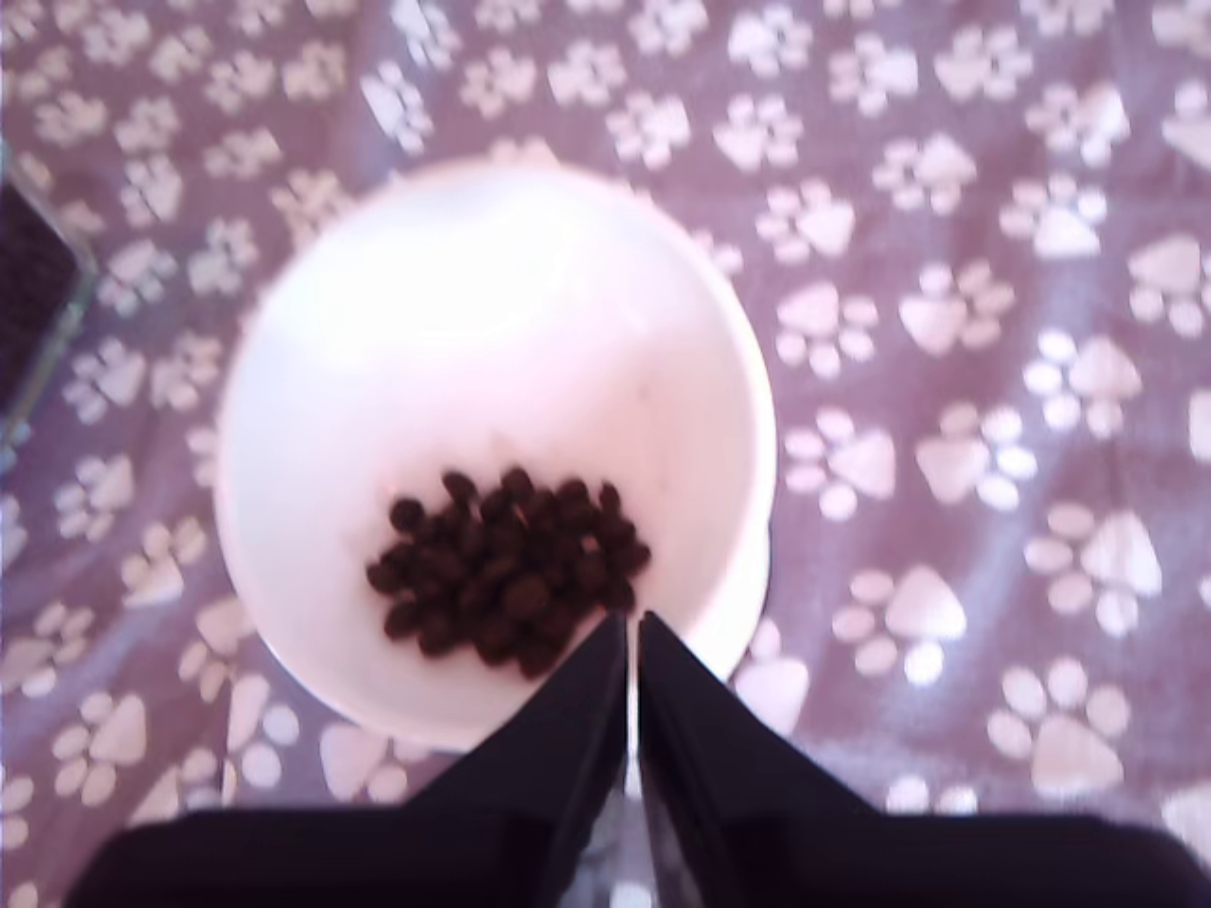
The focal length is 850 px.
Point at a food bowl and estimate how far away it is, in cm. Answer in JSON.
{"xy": [494, 316], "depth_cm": 22.1}
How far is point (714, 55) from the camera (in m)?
0.329
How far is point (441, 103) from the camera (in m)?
0.349
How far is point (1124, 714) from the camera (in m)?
0.206
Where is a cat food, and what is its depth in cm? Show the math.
Position in the image: (498, 572)
Opposite edges: (390, 545), (633, 592)
Apparent span = sqrt((633 - 390)^2 + (592 - 545)^2) = 248 px
Physical span: about 6.5 cm
Depth = focal length * physical span / apparent span = 850 * 6.5 / 248 = 22.3 cm
